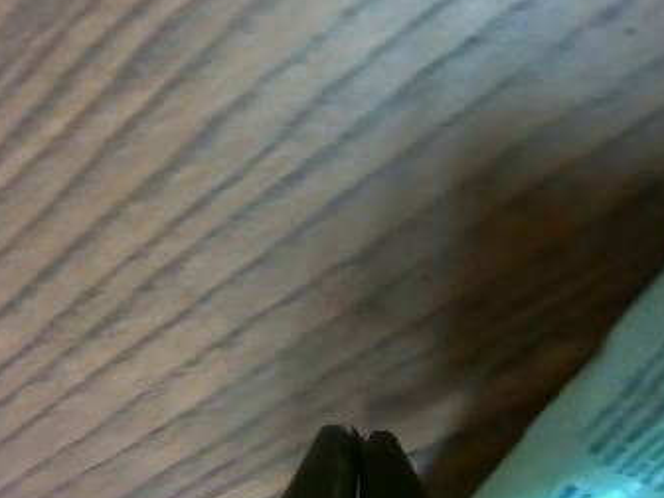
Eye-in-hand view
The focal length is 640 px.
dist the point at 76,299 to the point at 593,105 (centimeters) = 10.9
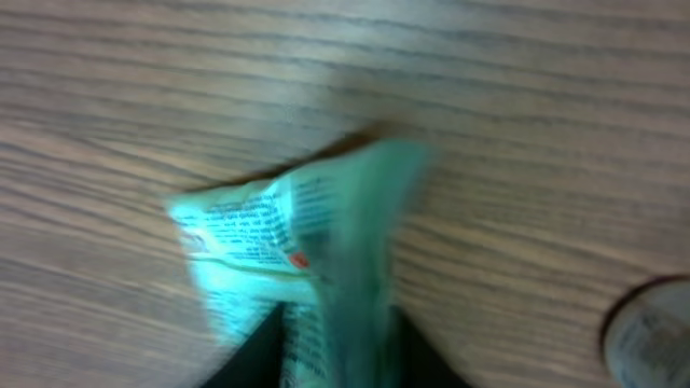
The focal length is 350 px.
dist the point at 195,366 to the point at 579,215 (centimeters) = 20.6
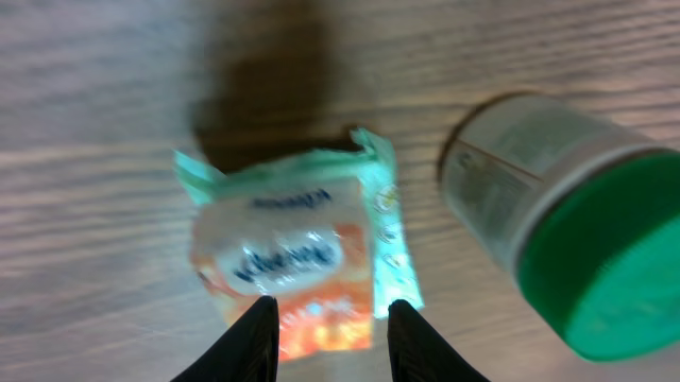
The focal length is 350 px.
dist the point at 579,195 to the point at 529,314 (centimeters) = 18.1
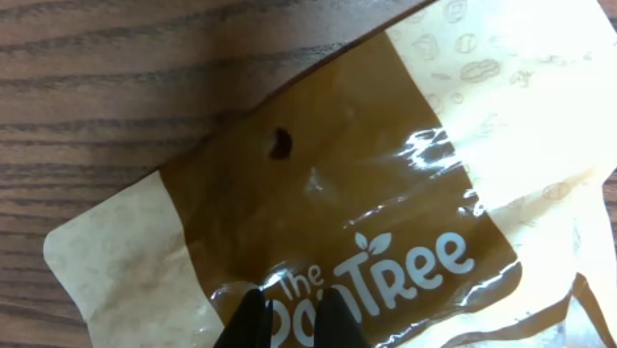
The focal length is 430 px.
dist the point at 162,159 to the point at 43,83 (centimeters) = 3.7
